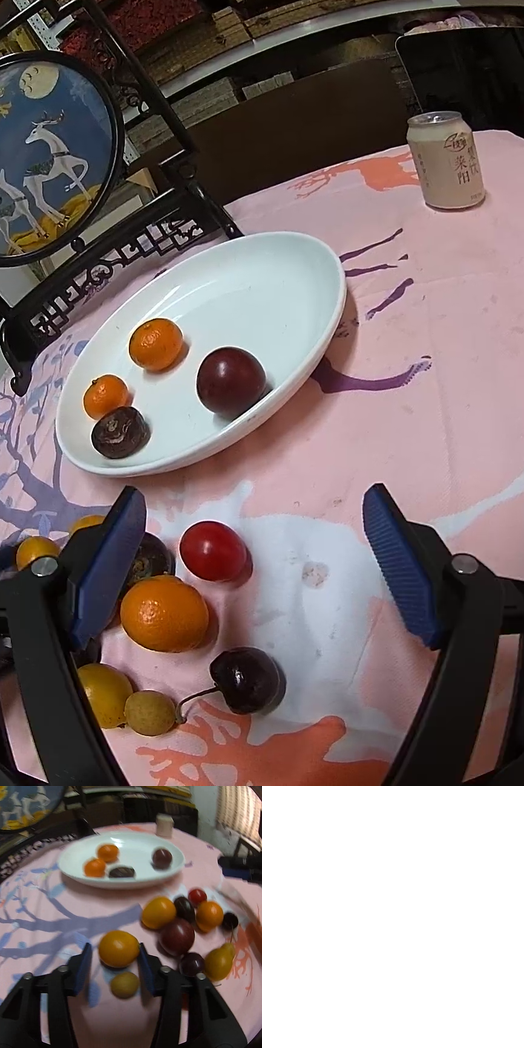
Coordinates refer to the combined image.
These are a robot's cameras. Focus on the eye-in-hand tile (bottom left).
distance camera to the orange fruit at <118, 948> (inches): 3.9
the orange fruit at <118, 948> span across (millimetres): 36
